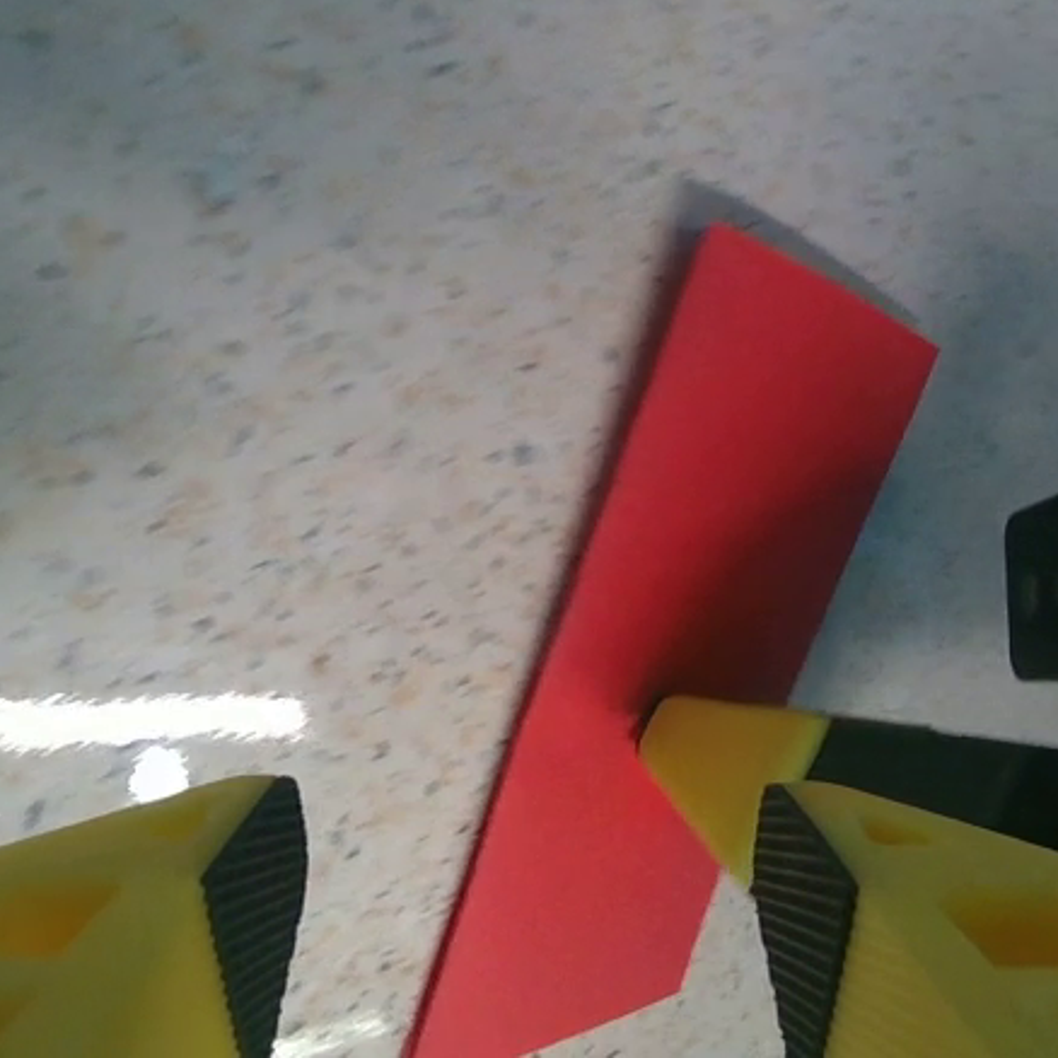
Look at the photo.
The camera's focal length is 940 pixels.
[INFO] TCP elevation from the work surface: 3 in
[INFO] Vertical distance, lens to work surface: 5 in
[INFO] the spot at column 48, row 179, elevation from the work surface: 0 in
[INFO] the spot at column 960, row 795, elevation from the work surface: 3 in
